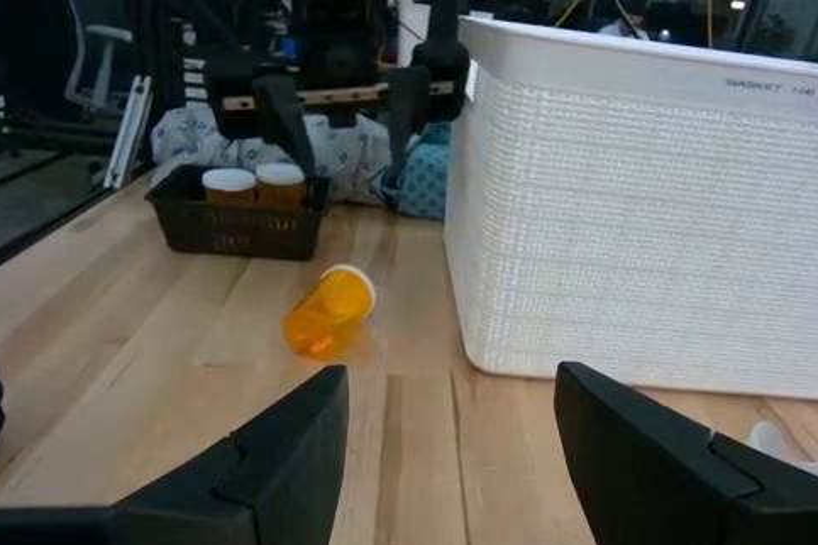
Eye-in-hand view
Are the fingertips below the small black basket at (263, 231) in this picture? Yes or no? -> Yes.
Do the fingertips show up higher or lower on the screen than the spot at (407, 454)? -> Higher.
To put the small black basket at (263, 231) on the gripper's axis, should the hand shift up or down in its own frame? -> Down.
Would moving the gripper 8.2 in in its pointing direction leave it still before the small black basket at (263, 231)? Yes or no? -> Yes.
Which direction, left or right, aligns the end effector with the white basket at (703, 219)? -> Right.
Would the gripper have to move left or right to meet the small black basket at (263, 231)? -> Left.
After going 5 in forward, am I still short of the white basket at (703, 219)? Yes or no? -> Yes.
